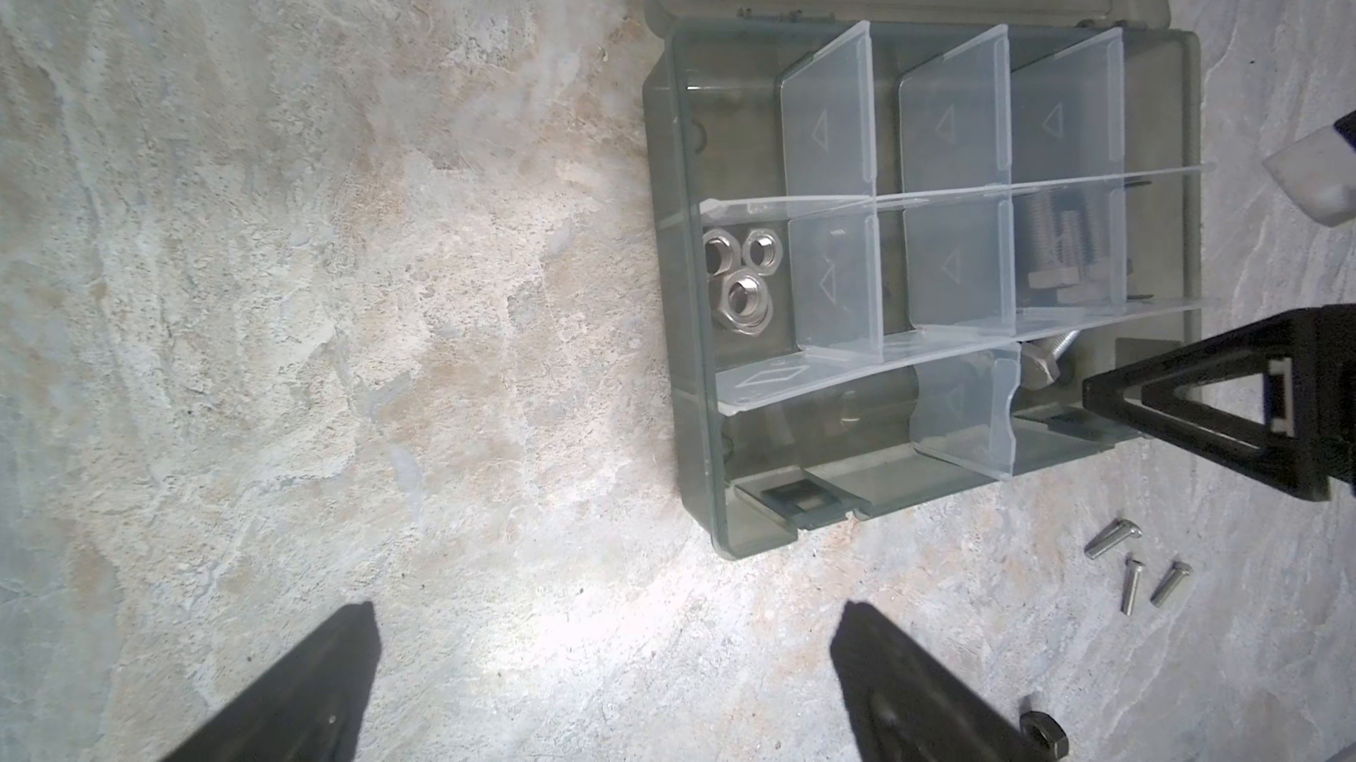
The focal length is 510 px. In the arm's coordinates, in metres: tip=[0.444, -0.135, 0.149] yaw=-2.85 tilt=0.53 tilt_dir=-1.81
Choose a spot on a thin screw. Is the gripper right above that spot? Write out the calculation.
Thin screw: at (1122, 527)
Going straight down, the gripper lands at: (515, 453)
Gap right in the picture ≈ 0.408 m
Gap up in the picture ≈ -0.075 m
Picture right, in the arm's axes = (cos(yaw), sin(yaw)) = (cos(-2.85), sin(-2.85)) = (-0.958, -0.287)
Picture up, in the arm's axes = (-sin(yaw), cos(yaw)) = (0.287, -0.958)
Move = gap right * picture right + gap up * picture up = 0.408 * (-0.958, -0.287) + (-0.075) * (0.287, -0.958) = (-0.412, -0.045) m
Goal = tip + move = (0.444, -0.135) + (-0.412, -0.045) = (0.032, -0.180) m
Length of the move = sqrt((-0.412)^2 + (-0.045)^2) = 0.414 m
Lined up (within 0.02 m)? 0.414 >= 0.02, so no
